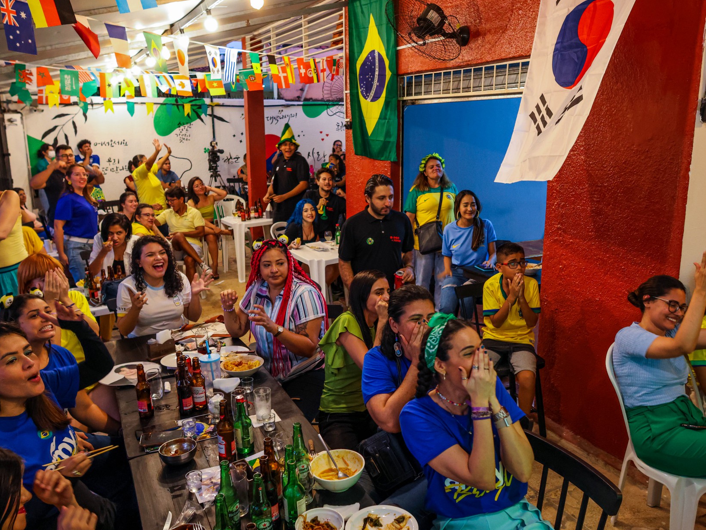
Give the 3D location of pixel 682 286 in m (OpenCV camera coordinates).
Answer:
(1.68, 0.11, 2.70)

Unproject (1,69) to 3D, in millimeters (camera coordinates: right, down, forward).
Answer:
(-4704, -2616, 7418)

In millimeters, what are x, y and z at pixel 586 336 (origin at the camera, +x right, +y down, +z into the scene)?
(1579, 483, 3597)

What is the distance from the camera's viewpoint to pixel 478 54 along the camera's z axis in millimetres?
4531

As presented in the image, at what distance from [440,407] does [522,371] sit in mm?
1842

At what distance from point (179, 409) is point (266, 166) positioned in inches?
417

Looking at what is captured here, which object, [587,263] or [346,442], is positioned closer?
[346,442]

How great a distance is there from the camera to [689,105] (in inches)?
113

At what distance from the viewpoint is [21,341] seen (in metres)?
2.25

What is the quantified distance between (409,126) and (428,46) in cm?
339

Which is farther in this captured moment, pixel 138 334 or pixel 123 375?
pixel 138 334

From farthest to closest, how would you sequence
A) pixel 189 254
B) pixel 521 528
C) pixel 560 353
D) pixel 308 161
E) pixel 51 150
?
pixel 308 161 → pixel 51 150 → pixel 189 254 → pixel 560 353 → pixel 521 528

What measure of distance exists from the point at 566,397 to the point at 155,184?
7620mm

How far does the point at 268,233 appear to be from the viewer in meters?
9.33

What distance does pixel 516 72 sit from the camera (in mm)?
4198

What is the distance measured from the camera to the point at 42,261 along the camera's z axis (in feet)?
11.2

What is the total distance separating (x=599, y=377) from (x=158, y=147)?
8.06m

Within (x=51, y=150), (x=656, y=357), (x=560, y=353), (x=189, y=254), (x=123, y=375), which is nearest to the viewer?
(x=656, y=357)

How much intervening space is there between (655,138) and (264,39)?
9.18m

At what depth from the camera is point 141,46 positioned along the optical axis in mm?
8157

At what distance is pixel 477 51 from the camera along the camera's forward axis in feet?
14.9

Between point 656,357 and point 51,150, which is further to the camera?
point 51,150

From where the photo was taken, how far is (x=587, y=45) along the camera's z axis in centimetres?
275
